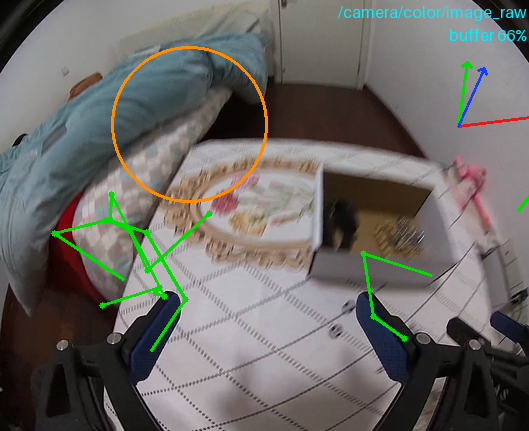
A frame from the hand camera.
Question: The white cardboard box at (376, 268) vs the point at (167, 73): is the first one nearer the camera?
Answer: yes

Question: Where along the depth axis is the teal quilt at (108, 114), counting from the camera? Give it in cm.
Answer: 30.1 cm or so.

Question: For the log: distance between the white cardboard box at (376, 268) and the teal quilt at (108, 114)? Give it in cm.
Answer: roughly 50.6 cm

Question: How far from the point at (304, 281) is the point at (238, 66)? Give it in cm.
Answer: Roughly 76.5 cm in a straight line.

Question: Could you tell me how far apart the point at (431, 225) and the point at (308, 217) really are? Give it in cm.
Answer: About 18.2 cm.

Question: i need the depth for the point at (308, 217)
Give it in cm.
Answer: It's roughly 29.9 cm from the lens.

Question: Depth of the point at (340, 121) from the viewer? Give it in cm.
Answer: The point at (340, 121) sits about 134.3 cm away.

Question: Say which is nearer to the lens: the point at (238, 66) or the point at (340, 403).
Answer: The closer one is the point at (340, 403).

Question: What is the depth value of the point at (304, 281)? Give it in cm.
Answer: Close to 24.1 cm.

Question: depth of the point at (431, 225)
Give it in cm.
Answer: 23.1 cm from the camera.

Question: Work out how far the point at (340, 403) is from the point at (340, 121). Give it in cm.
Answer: My estimate is 154.3 cm.

